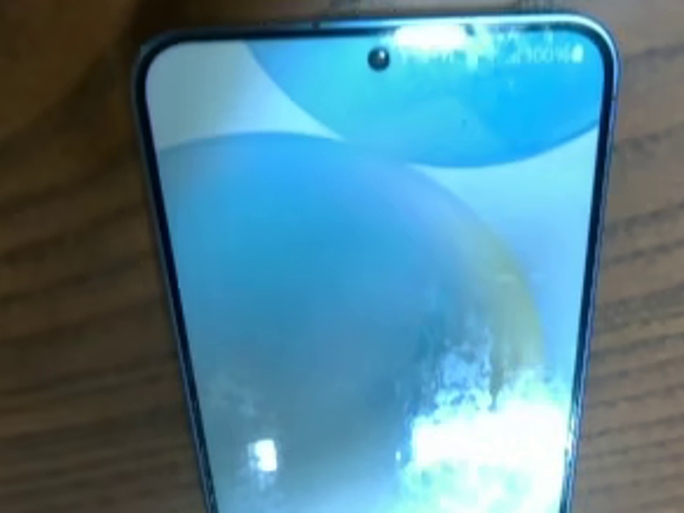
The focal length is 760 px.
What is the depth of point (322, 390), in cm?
14.2
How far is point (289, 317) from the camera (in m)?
0.14
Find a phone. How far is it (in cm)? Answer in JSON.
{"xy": [380, 148], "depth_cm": 12.1}
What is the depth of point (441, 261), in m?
0.13
